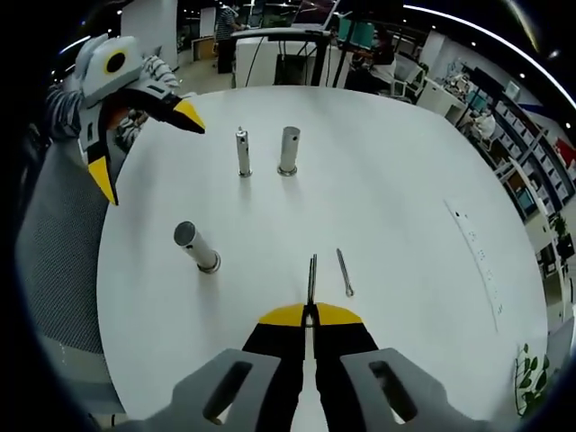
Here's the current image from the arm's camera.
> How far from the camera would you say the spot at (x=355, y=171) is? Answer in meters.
It's about 0.277m away.
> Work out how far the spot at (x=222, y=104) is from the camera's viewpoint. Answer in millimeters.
Somewhere near 345mm.
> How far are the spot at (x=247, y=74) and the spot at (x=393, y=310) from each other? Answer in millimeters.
~2056mm
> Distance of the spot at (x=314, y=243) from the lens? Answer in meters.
About 0.205m.
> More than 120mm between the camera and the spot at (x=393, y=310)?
yep
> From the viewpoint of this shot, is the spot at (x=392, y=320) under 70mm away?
nope
